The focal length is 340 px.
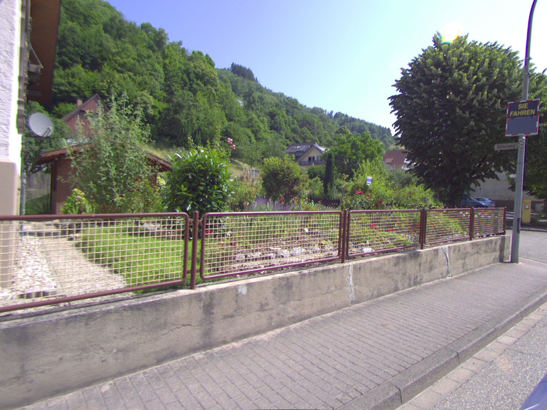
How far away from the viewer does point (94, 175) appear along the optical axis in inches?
303

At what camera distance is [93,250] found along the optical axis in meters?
4.82

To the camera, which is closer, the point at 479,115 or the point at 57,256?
the point at 57,256

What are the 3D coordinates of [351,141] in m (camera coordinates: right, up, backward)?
(14.40, 11.24, -61.88)

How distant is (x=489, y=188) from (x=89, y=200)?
155 ft

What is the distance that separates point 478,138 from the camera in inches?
631

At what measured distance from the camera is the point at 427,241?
22.6 feet

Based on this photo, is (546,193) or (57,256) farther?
(546,193)

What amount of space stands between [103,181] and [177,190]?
2.79 metres

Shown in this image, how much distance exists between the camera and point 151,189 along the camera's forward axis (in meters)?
6.76

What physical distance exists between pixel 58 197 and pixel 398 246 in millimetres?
12469

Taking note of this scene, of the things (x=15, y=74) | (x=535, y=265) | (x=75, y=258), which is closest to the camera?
(x=15, y=74)

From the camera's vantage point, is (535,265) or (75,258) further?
(535,265)

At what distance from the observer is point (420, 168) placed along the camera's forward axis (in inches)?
763

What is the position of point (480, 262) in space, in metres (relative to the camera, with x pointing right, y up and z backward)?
(4.35, -1.16, -6.92)

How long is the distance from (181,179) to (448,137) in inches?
599

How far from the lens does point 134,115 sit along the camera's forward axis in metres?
8.07

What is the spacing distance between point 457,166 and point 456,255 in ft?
44.2

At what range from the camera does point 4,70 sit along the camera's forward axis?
307 cm

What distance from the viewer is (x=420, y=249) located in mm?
5389

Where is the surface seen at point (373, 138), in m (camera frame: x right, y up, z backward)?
(17.70, 11.41, -59.20)

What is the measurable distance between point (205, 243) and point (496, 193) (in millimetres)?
47269

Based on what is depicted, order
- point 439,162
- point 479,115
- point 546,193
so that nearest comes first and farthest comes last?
point 479,115, point 439,162, point 546,193
